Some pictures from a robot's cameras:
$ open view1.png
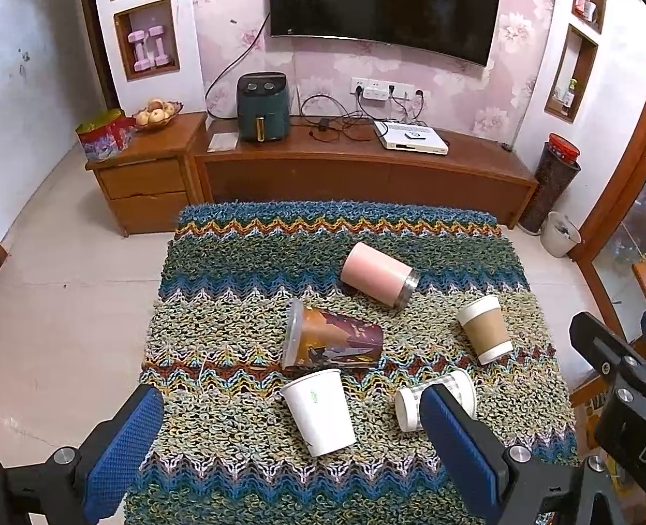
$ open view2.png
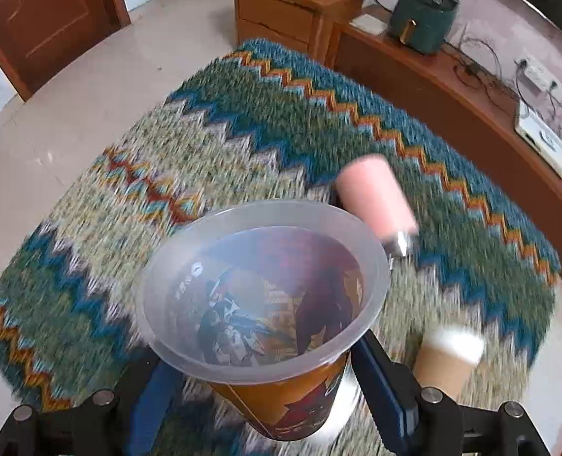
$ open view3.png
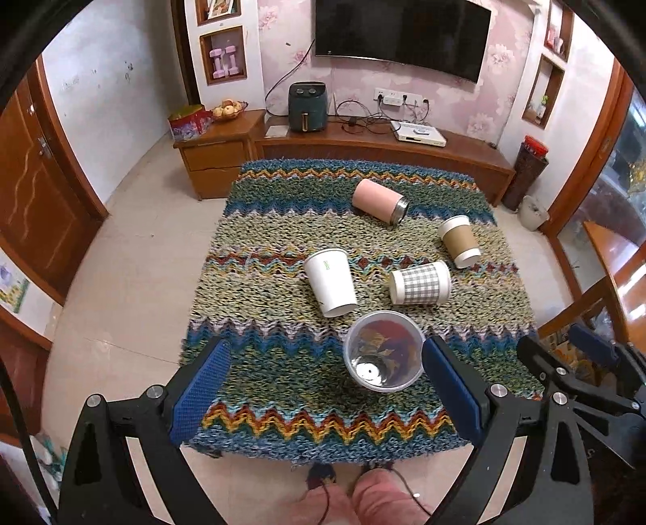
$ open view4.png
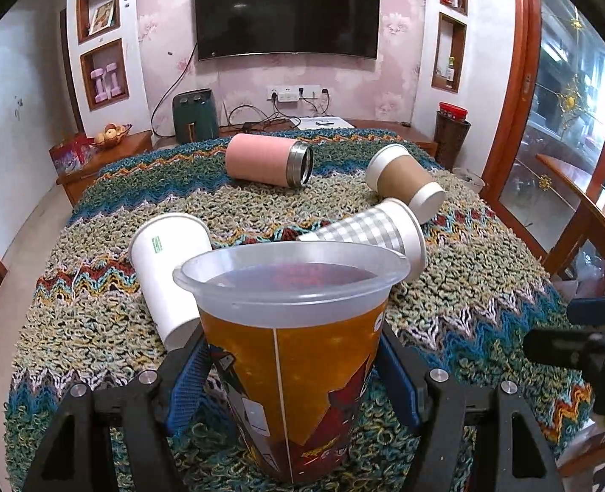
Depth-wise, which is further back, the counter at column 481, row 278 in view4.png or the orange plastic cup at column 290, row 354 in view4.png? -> the counter
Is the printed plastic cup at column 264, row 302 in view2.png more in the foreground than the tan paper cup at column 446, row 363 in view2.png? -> yep
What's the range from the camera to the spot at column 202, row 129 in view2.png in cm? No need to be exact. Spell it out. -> thirty-eight centimetres
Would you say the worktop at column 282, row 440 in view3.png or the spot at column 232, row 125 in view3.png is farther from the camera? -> the spot at column 232, row 125 in view3.png
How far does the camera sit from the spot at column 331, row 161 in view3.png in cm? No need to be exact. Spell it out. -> sixty-one centimetres
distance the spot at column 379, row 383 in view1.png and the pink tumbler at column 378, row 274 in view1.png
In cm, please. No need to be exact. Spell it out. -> fifteen centimetres
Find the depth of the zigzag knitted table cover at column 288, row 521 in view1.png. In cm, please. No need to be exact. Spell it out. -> twenty-seven centimetres
